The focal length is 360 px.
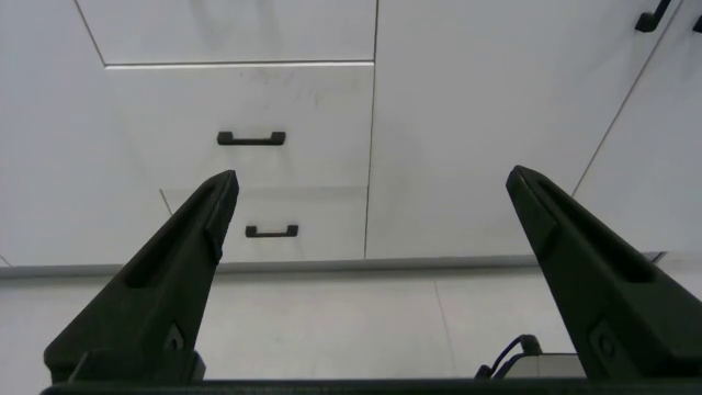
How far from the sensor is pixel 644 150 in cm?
61.7

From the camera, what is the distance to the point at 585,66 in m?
0.518

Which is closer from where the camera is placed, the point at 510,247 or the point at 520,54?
the point at 520,54

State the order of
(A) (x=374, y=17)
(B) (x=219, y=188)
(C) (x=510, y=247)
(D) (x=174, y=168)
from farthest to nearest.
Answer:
1. (C) (x=510, y=247)
2. (D) (x=174, y=168)
3. (A) (x=374, y=17)
4. (B) (x=219, y=188)

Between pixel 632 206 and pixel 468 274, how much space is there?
1.167ft

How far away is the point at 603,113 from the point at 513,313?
45.1cm

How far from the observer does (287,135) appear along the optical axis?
565 mm

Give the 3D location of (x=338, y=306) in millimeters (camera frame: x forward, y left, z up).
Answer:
(800, 19, -233)

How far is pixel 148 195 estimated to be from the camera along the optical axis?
63.5 cm

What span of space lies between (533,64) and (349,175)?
32.3cm

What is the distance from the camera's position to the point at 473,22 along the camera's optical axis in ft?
1.552

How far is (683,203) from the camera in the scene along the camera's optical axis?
70.3 centimetres

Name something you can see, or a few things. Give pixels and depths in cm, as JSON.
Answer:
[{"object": "drawer fronts", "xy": [241, 121], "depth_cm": 54.6}]

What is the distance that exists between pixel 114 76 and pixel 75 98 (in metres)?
0.078

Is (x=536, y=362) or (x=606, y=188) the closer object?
(x=536, y=362)

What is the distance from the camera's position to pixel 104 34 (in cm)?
47.2

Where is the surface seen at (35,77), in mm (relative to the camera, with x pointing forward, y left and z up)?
(504, 433, 173)

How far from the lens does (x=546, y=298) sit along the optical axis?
0.820 metres
